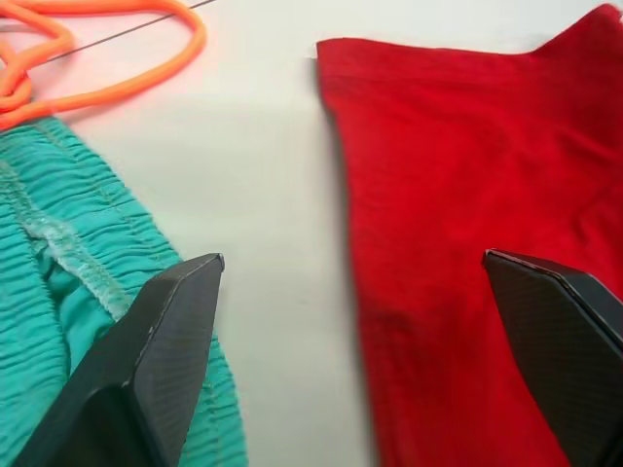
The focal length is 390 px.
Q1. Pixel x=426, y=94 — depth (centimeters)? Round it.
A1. It's 15 cm away.

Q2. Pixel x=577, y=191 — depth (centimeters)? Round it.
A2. It's 13 cm away.

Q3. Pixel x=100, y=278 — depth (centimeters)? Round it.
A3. It's 10 cm away.

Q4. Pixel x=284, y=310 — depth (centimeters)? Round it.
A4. It's 11 cm away.

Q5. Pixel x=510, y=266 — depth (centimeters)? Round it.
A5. It's 9 cm away.

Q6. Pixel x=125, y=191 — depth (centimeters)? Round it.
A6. It's 12 cm away.

